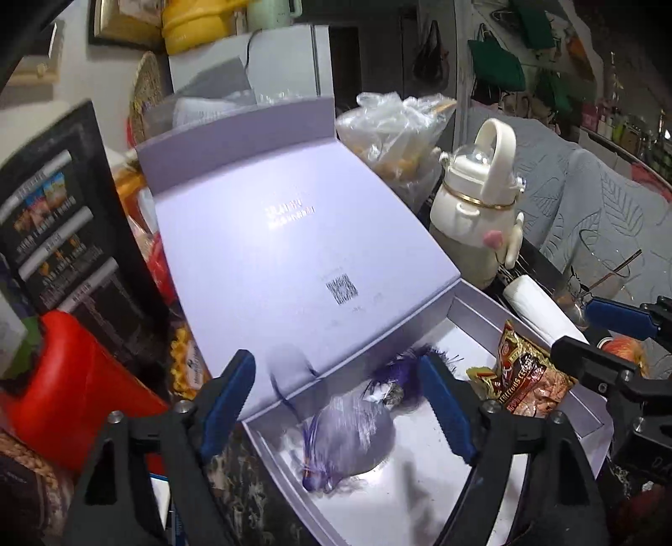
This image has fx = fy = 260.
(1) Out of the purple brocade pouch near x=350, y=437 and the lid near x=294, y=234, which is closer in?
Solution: the purple brocade pouch
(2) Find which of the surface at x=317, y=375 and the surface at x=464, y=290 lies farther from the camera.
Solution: the surface at x=464, y=290
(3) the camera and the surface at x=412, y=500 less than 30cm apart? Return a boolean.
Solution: true
